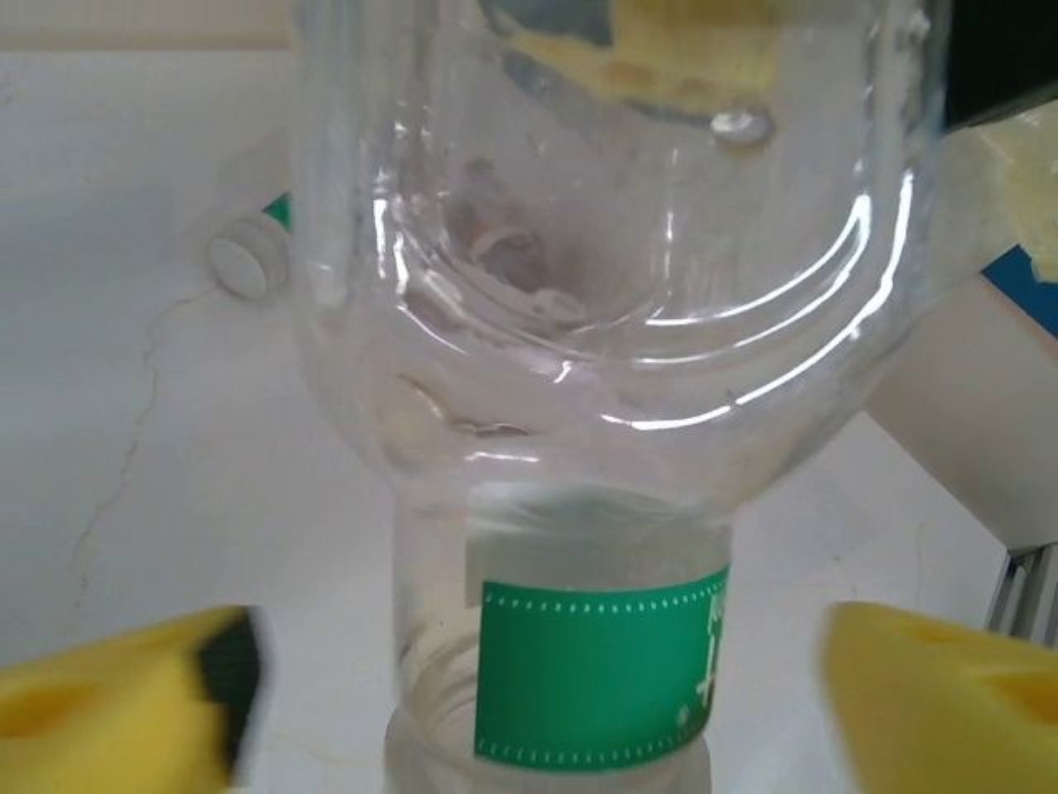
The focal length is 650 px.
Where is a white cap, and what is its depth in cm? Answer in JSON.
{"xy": [248, 252], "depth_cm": 34.2}
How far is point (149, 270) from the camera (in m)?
0.360
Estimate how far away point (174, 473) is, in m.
0.299
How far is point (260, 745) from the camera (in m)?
0.251
